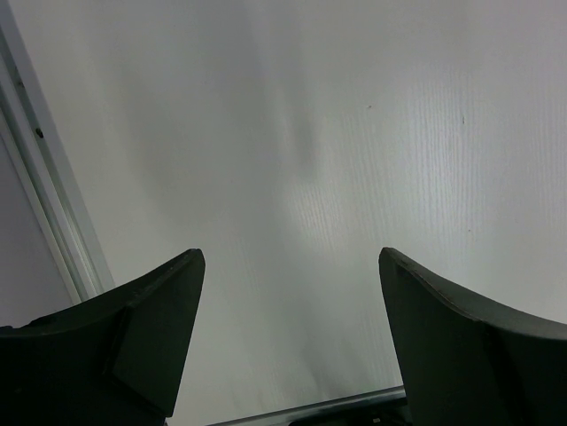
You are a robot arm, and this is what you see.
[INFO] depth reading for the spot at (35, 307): 340mm
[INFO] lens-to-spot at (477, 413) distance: 73mm
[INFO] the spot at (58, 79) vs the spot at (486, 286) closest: the spot at (58, 79)
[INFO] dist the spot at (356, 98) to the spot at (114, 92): 203mm
